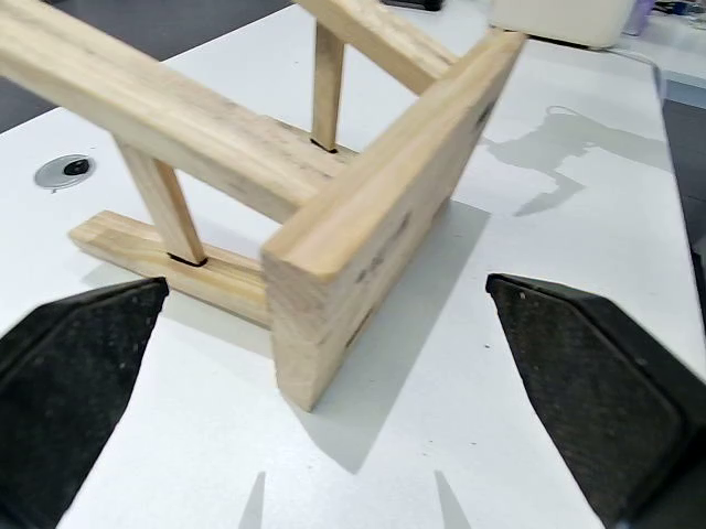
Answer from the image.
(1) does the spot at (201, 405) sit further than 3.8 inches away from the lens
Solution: Yes
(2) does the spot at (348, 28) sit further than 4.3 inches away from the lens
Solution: Yes
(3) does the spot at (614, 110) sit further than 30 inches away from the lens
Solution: No
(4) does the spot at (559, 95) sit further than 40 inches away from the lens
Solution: No
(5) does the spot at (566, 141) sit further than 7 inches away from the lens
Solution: Yes
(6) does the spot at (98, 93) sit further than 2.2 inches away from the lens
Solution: Yes
